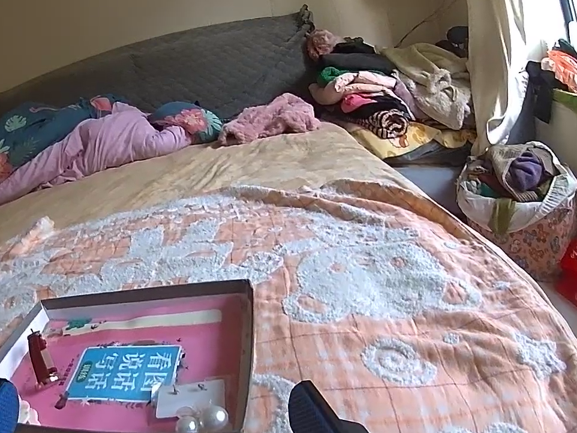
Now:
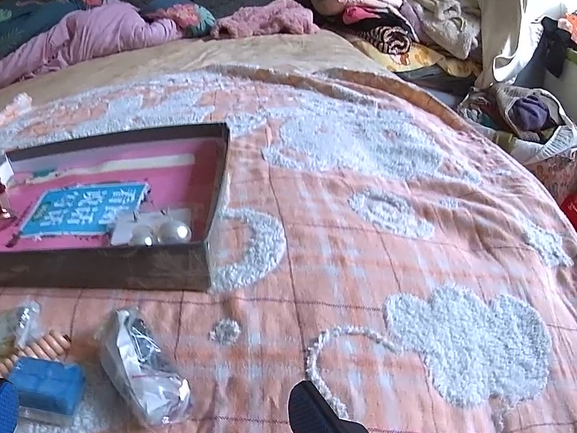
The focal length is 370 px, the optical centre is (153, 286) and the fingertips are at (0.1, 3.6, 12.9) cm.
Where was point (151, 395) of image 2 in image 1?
out of view
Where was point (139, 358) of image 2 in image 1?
out of view
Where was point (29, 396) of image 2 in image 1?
out of view
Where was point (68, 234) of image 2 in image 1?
[113, 400]
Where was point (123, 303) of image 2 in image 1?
out of view
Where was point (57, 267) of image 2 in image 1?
out of view
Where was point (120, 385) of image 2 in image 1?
out of view
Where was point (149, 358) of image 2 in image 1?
out of view
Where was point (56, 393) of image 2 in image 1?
out of view
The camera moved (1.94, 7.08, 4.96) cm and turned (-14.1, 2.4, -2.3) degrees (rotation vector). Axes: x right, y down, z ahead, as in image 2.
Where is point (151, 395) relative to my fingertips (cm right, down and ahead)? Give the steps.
In image 1: out of view, so can't triangulate
Estimated depth ~ 18.7 cm
Right of the camera ~ -0.1 cm
Down from the camera ~ 5.7 cm
From the fingertips = (right, down, depth) - fingertips = (-0.1, 5.7, 18.7) - (0.1, 3.6, 12.9) = (-0.2, 2.1, 5.8) cm
Between the fingers? no
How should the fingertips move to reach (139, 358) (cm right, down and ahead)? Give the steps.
In image 1: out of view, so can't triangulate
Estimated depth ~ 19.9 cm
Right of the camera = (x - centre x) * depth / focal length = (139 - 153) * 19.9 / 370 = -0.8 cm
Down from the camera = (y - centre y) * depth / focal length = (358 - 286) * 19.9 / 370 = 3.9 cm
From the fingertips = (right, down, depth) - fingertips = (-0.8, 3.9, 19.9) - (0.1, 3.6, 12.9) = (-0.9, 0.3, 7.0) cm
Between the fingers? no
